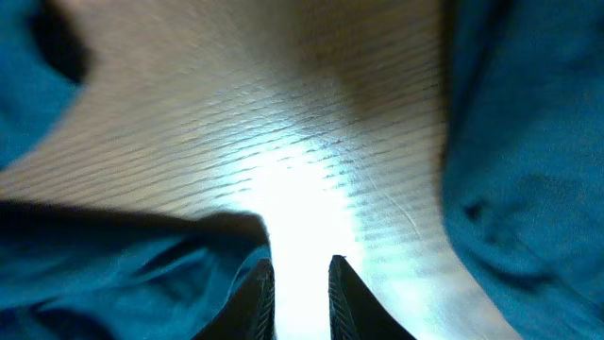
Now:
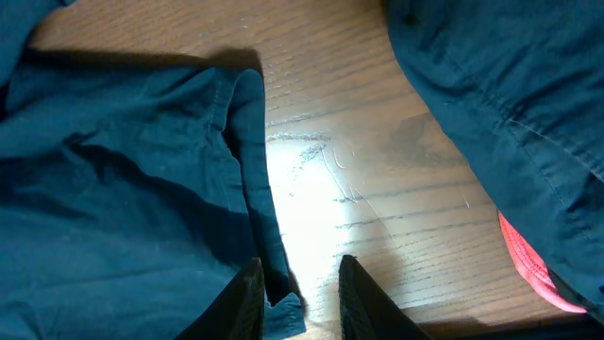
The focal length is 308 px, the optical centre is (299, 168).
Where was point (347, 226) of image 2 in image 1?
out of view
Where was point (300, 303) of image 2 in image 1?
out of view
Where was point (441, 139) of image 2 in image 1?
[496, 312]
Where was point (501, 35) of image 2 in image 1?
[600, 225]
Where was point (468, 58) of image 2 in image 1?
[548, 245]
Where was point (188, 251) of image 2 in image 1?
out of view
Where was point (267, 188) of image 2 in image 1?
out of view
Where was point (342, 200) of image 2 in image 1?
out of view
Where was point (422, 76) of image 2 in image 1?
[482, 262]
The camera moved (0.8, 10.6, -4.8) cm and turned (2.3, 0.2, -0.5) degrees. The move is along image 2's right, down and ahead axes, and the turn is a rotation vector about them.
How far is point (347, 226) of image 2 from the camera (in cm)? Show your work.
Match in image 1: out of view, so can't triangulate
Depth by eye ≈ 24.2 cm
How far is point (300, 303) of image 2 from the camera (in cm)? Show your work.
Match in image 1: out of view, so can't triangulate
Depth by eye ≈ 27.5 cm
